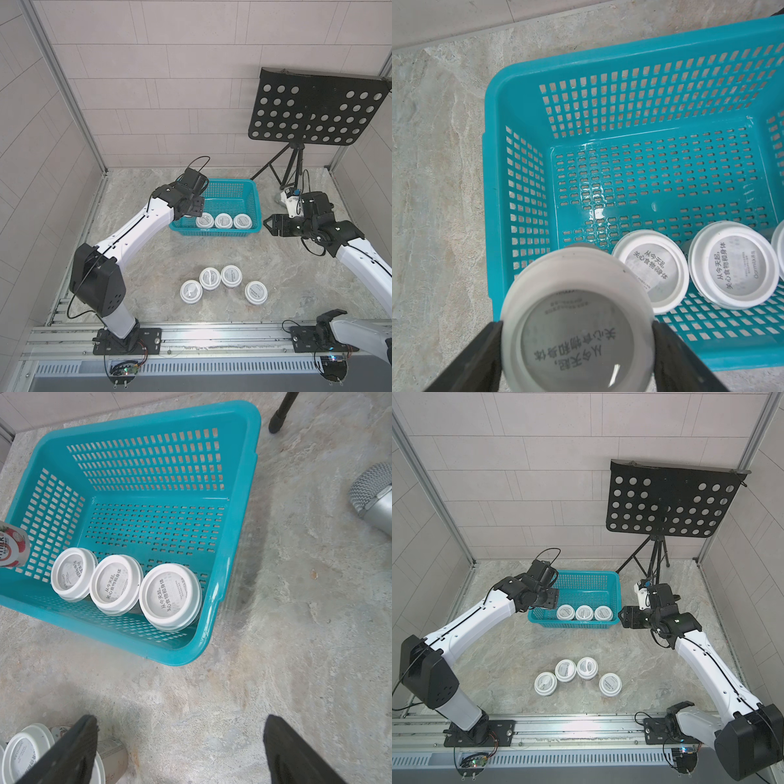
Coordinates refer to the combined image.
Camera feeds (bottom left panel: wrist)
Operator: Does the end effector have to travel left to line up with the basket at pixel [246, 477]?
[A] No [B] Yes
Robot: A
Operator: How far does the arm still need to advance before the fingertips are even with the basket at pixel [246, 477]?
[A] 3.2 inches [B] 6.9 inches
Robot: B
